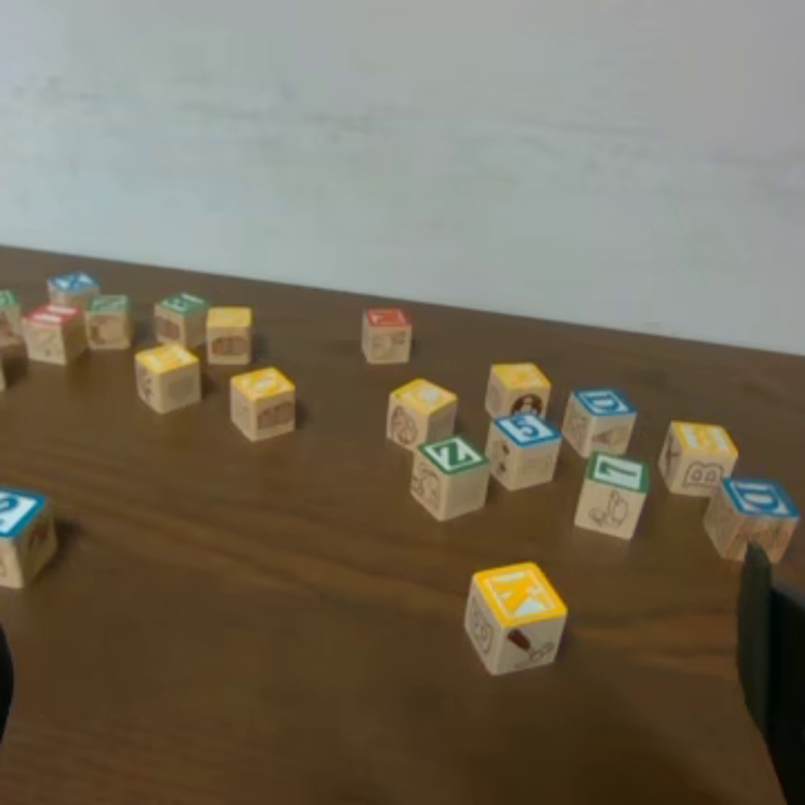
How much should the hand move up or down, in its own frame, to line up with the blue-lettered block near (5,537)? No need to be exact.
Move the gripper 4 inches down.

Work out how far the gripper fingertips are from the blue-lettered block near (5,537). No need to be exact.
Close to 10 inches.

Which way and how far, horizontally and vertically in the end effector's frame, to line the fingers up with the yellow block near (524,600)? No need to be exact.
Shift 3 inches to the right and 5 inches down.

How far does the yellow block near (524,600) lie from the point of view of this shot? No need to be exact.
About 12 inches.

